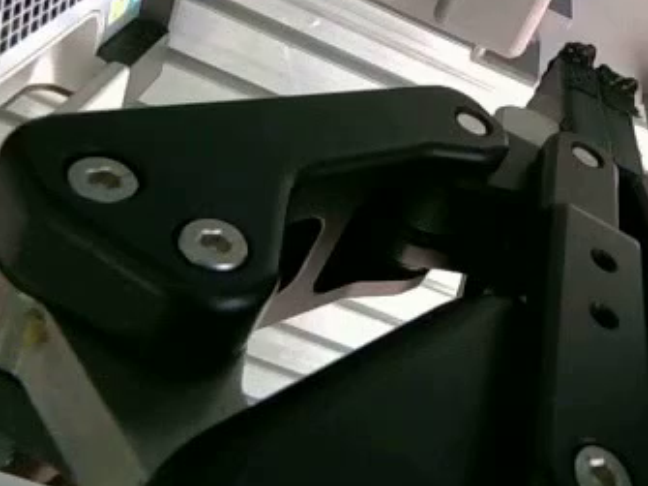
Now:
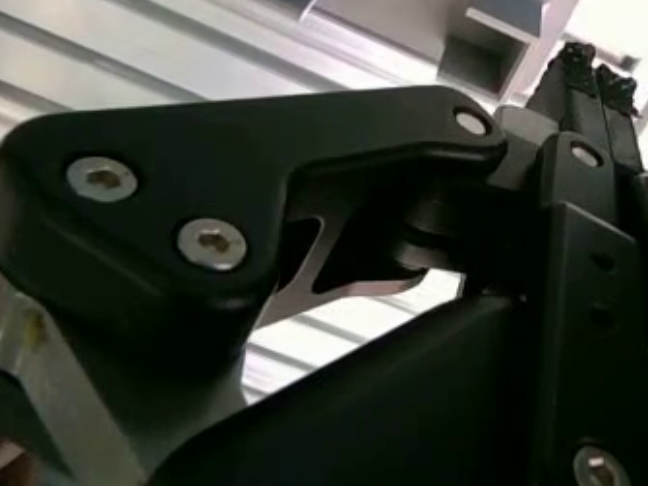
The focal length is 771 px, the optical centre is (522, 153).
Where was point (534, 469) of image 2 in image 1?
on the gripper
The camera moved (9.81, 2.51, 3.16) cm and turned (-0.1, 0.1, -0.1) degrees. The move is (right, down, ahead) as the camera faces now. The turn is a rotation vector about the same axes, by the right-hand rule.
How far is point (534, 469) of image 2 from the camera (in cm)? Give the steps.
In image 1: it moves with the camera, so can't triangulate
Depth by eye ≈ 6.3 cm
